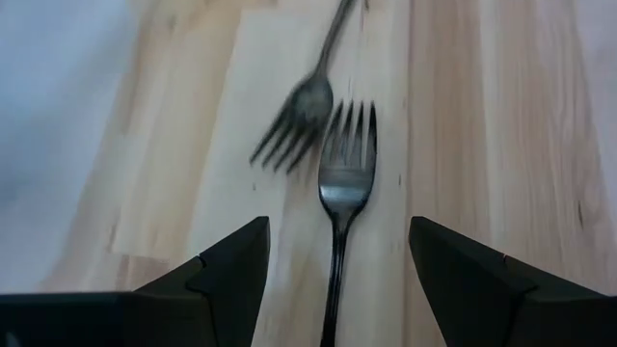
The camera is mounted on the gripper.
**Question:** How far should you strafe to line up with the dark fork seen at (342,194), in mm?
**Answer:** 3 to the right

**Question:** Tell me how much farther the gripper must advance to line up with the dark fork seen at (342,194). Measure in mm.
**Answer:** 27

